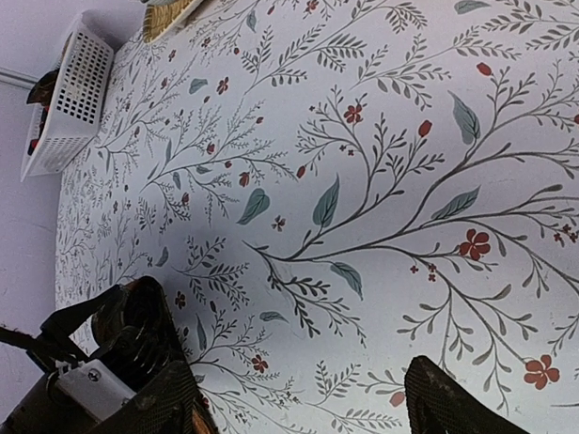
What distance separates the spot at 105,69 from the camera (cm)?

48.9cm.

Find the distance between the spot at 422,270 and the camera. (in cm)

15.6cm.

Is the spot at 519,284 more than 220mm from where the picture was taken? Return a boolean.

False

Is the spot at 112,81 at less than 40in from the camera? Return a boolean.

True

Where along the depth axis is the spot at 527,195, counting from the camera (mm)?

126mm.

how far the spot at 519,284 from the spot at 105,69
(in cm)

65.9cm.

